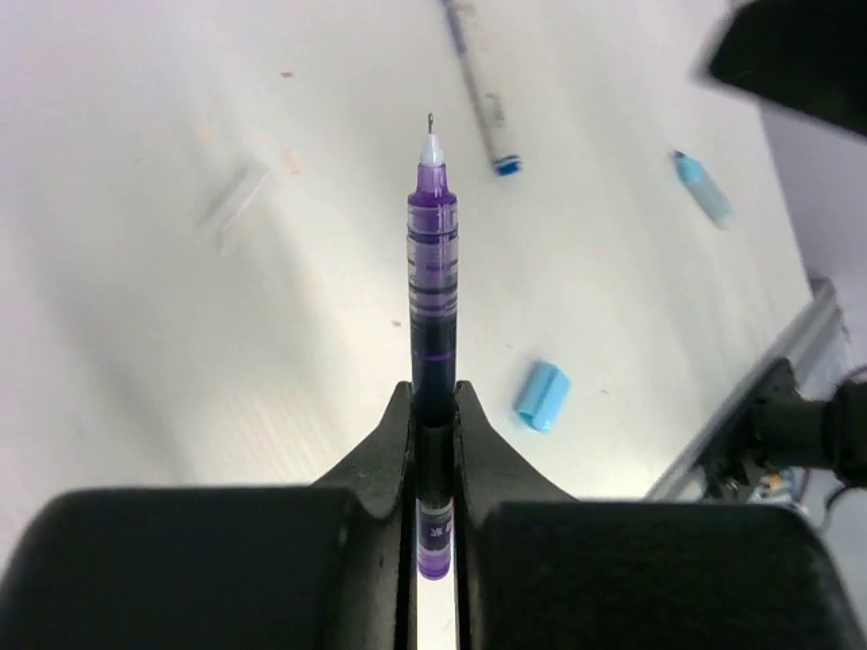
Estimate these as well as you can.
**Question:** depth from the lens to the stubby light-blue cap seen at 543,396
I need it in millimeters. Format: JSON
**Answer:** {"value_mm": 326}

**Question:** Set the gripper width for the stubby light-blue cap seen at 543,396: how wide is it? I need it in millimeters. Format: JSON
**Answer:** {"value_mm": 26}

